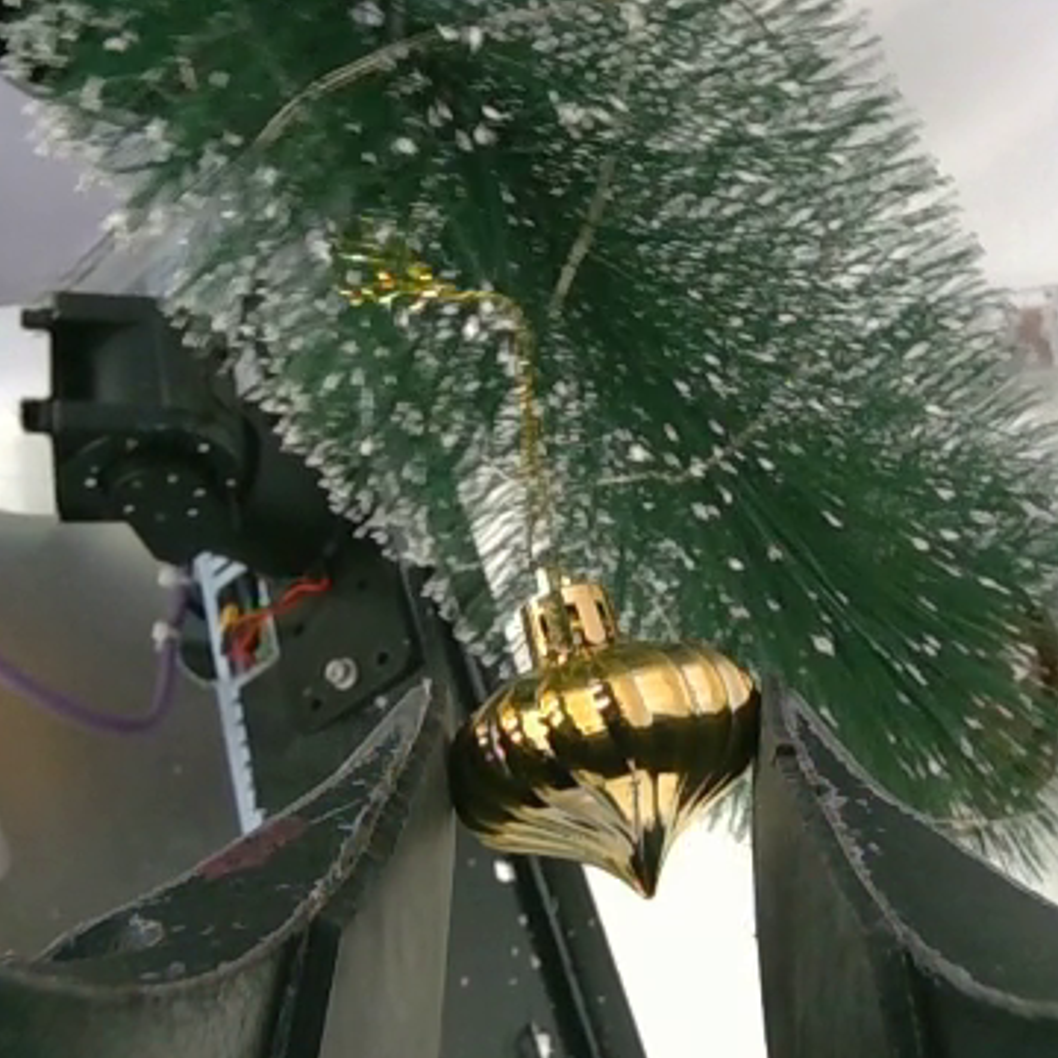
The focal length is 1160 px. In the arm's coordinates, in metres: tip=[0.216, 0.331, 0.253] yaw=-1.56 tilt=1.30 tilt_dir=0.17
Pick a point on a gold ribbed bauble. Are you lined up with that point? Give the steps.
Gold ribbed bauble: pixel (589, 762)
Going straight down, the gripper lands at: (614, 715)
Offset right in the image ≈ 0.007 m (as if seen from straight overhead; perspective puts the point's pixel left of the landing spot)
Offset up in the image ≈ -0.010 m
Image right, in the arm's axes = (cos(yaw), sin(yaw)) = (cos(-1.56), sin(-1.56)) = (0.011, -1.000)
Image up, in the arm's axes = (-sin(yaw), cos(yaw)) = (1.000, 0.011)
Move = offset right · image right + offset up · image up = 0.007 · (0.011, -1.000) + (-0.010) · (1.000, 0.011) = (-0.010, -0.007) m
Target = tip + move = (0.216, 0.331) + (-0.010, -0.007) = (0.206, 0.324) m
Distance to move = √((-0.010)² + (-0.007)²) = 0.012 m
Lined up (within 0.02 m)? 0.012 < 0.02, so yes
